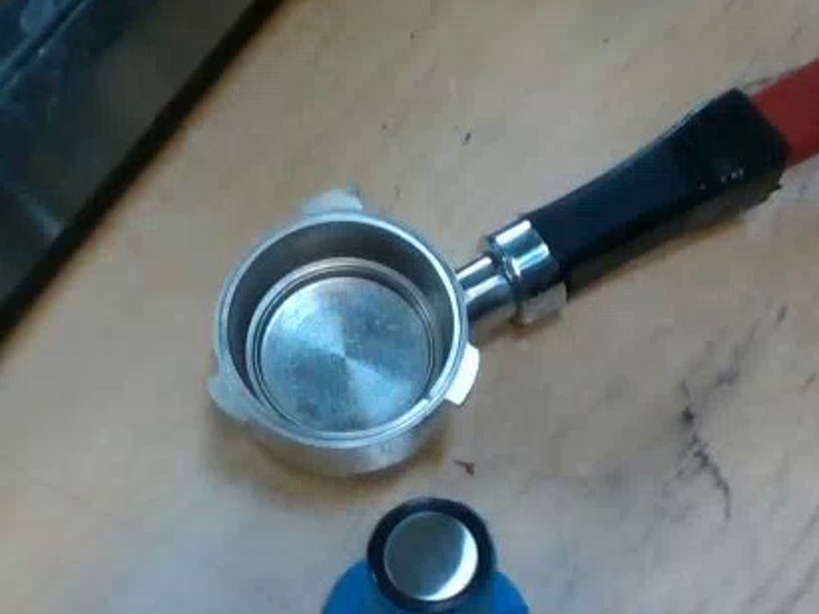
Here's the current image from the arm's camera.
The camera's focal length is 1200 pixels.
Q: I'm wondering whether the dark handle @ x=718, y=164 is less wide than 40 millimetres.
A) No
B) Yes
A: B
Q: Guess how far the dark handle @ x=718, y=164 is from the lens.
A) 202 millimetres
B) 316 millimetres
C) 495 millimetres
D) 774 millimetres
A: B
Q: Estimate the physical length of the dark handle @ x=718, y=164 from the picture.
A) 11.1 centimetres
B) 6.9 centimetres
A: B
